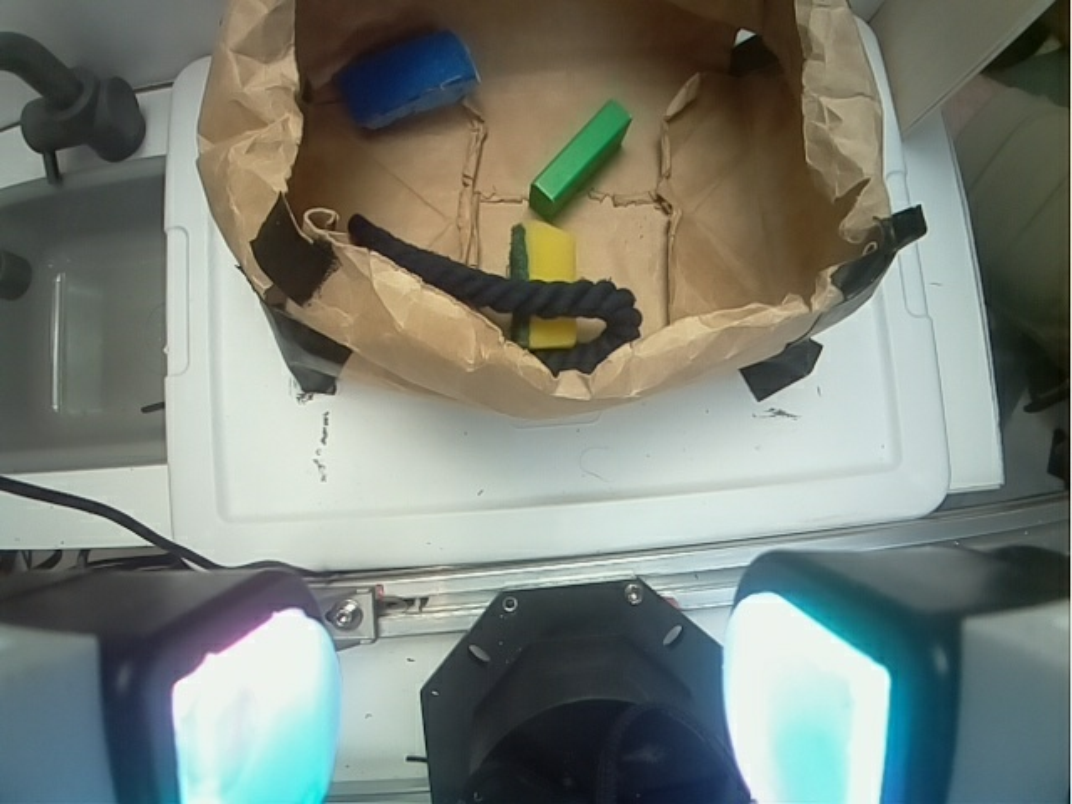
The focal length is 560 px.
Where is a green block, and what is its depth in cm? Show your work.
Position in the image: (583, 158)
Opposite edges: (534, 209), (626, 111)
Size in the image = √((626 - 534)² + (209 - 111)²) = 134 px
Actual size ≈ 6.5 cm
Depth = focal length · actual size / size in the image = 560 · 6.5 / 134 = 27.2 cm
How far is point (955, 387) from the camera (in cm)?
28.4
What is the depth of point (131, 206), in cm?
31.7
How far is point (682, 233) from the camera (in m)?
0.285
